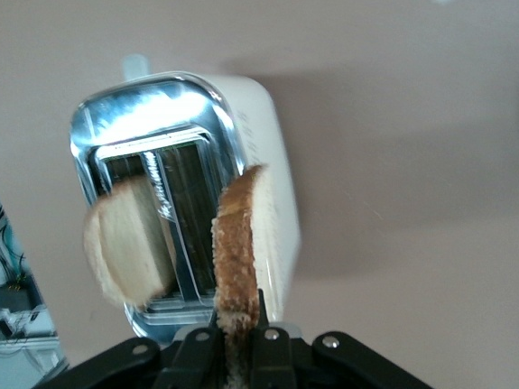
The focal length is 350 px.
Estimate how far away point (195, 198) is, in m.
0.29
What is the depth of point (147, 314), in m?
0.32
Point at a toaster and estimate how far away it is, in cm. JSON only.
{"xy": [187, 131], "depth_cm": 26.7}
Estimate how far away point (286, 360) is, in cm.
10.0
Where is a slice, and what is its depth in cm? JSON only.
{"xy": [125, 246], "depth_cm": 27.7}
